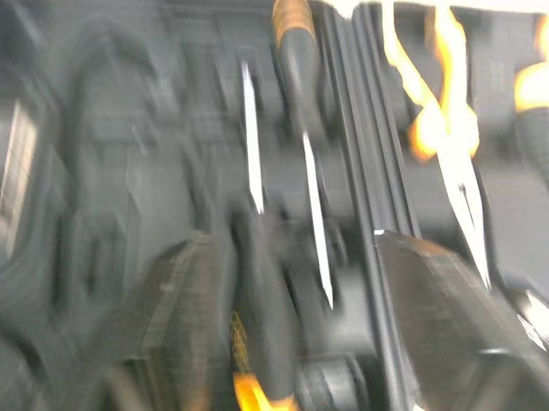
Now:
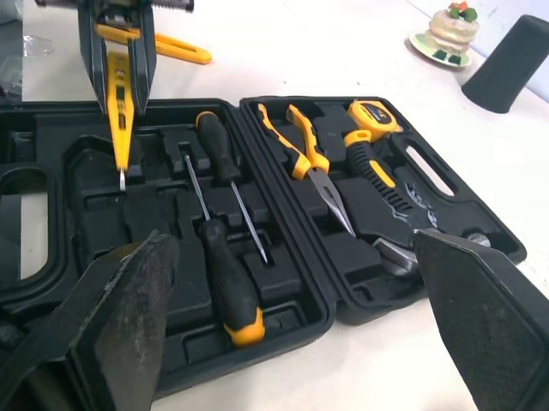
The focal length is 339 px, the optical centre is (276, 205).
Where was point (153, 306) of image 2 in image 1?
on the gripper
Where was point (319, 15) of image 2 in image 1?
out of view
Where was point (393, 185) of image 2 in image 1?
out of view
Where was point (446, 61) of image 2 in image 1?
out of view
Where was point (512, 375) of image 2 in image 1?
on the gripper
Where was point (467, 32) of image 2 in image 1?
out of view
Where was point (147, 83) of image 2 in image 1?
out of view
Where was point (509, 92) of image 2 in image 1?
out of view
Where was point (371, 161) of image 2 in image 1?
out of view
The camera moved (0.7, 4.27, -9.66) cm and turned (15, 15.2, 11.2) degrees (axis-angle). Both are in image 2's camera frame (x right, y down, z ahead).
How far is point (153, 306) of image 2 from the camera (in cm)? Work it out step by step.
Match in image 1: it moves with the camera, so can't triangulate
Depth by eye ≈ 7.8 cm
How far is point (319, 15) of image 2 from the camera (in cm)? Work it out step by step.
Match in image 1: out of view, so can't triangulate
Depth by eye ≈ 60.5 cm
